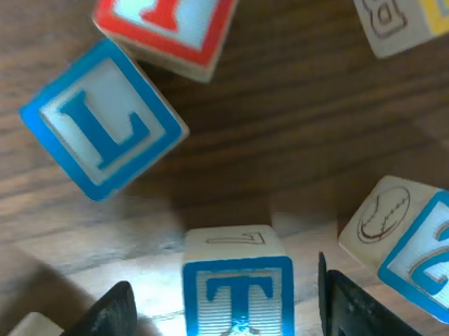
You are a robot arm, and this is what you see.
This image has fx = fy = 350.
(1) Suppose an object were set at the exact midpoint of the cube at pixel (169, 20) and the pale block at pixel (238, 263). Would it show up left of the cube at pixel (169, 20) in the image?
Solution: no
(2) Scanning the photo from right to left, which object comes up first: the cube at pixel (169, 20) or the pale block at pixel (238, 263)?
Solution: the pale block
